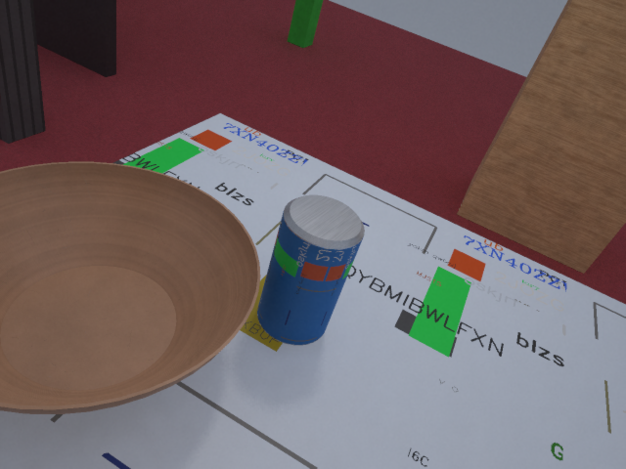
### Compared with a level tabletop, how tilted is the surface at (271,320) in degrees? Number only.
90

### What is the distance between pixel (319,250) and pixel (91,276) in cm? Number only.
21.1

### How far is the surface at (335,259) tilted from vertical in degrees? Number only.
0

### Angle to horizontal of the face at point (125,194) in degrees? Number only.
55

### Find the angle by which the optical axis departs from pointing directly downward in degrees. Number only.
54

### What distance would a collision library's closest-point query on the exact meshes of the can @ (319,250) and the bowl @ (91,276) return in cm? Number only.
1.3

